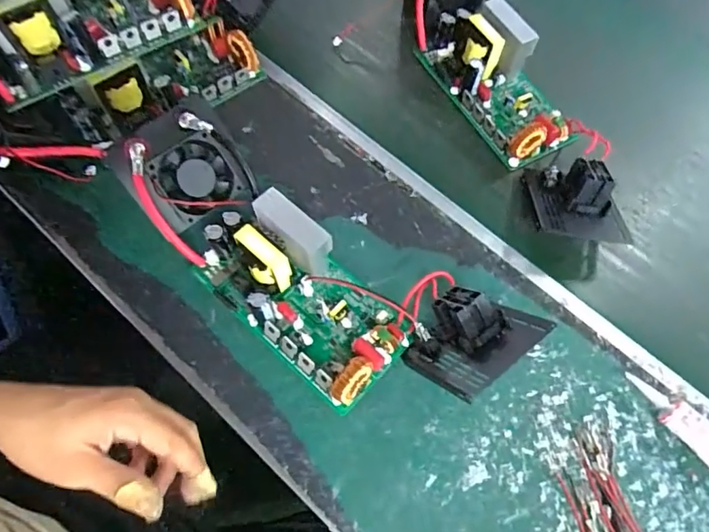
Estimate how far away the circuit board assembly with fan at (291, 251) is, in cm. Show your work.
Edge pixels: (106, 151), (484, 390)
Physical size ≈ 37.3 cm
Apparent size = √((484 − 106)² + (390 − 151)²) = 447 px
Focal length ≈ 500 px
Depth = focal length × physical size ÷ apparent size = 500 × 37.3 ÷ 447 = 41.7 cm
